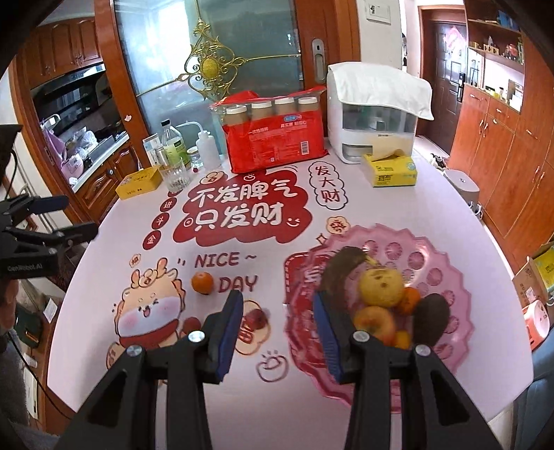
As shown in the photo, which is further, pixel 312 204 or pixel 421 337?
pixel 312 204

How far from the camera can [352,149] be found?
0.55 m

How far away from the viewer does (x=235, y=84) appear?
1.957ft

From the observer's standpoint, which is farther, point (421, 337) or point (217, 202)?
point (217, 202)

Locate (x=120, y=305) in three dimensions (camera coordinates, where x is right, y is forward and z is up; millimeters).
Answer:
(-331, 339, -162)

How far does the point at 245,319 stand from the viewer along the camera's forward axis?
0.31m

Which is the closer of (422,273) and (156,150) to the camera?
(422,273)

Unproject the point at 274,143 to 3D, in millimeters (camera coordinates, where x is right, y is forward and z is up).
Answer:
(-8, 563, 225)

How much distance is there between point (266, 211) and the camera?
1.586 feet

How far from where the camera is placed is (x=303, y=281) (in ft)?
0.91

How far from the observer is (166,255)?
42.3 cm

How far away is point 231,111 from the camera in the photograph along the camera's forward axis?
19.36 inches

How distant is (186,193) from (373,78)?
1.975 feet

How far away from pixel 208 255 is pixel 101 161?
5.044 feet

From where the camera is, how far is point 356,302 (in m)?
0.30

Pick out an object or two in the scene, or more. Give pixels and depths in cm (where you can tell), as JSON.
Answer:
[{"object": "reddish apple", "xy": [374, 323], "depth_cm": 22.4}, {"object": "yellow tissue box", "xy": [391, 172], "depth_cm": 46.7}, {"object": "yellow apple", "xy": [381, 286], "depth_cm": 24.5}, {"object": "small red fruit", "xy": [256, 318], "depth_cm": 28.3}, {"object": "orange", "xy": [409, 300], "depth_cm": 25.1}, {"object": "glass", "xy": [175, 173]}]

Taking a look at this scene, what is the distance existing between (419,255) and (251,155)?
47.6cm

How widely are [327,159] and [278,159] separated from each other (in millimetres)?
148
